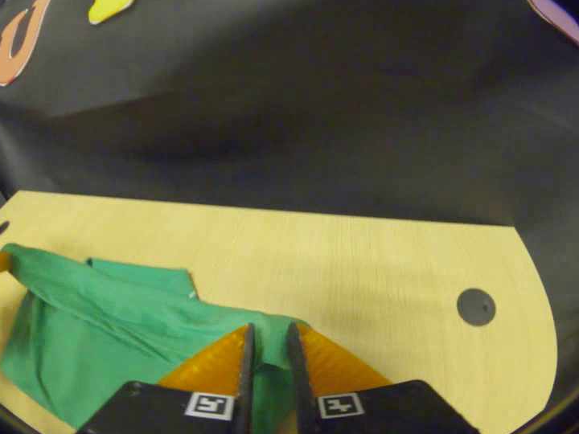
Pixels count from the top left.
In this image, the depth of point (117, 370) is roughly 14 cm.
In this image, the depth of point (97, 259) is roughly 26 cm.
In this image, the depth of point (170, 314) is roughly 19 cm.
In this image, the depth of point (385, 315) is roughly 22 cm.
In this image, the depth of point (142, 307) is roughly 19 cm.
